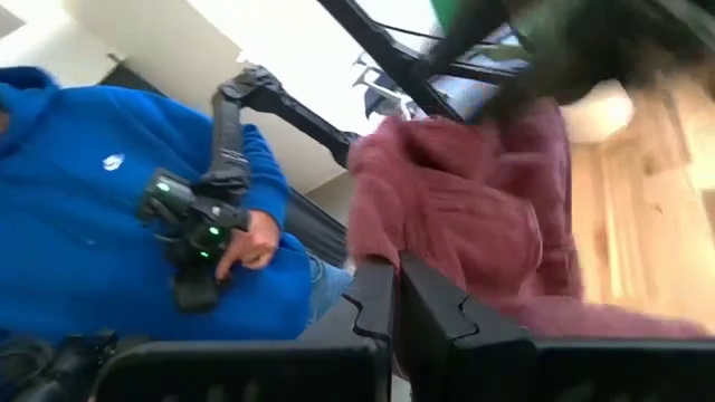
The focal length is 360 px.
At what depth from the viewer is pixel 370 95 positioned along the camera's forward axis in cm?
339.2

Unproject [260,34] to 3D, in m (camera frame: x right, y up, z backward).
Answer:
(-0.829, 1.368, -2.914)

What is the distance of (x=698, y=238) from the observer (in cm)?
35.8

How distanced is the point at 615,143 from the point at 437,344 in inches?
22.09

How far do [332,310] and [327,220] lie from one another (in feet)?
8.229

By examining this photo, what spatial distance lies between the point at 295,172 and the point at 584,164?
3.189 m

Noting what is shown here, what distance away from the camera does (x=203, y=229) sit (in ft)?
1.644

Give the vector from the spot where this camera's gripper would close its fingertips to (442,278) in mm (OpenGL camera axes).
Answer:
(8, 1, 26)

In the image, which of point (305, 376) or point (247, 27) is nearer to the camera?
point (305, 376)

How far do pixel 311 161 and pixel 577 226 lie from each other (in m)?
3.173

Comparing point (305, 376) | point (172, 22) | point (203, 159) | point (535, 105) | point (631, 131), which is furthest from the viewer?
point (172, 22)

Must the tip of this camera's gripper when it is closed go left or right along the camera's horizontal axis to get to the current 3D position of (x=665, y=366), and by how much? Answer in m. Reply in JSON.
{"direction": "right", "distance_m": 0.018}

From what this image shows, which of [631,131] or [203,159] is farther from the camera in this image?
[203,159]

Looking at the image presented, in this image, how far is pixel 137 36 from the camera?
2.660 metres

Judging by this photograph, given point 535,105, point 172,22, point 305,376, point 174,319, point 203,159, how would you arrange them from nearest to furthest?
point 305,376, point 535,105, point 174,319, point 203,159, point 172,22

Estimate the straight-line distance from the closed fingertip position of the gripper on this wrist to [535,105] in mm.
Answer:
97

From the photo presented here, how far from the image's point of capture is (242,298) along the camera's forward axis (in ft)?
2.095

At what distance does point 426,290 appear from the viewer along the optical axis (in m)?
0.077

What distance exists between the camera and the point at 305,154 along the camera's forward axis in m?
3.466

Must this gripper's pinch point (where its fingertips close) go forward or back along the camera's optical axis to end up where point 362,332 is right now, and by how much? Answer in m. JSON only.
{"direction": "back", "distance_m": 0.050}

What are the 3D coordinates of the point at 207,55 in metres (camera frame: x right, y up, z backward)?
(-1.195, 1.130, -2.751)

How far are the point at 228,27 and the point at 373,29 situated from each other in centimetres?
258.3

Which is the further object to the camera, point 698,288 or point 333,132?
point 333,132

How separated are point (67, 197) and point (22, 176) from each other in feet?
0.200

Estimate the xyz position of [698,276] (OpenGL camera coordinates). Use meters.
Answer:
(0.319, -0.070, -0.340)

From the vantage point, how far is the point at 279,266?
0.705 metres

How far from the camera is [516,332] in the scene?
0.060 m
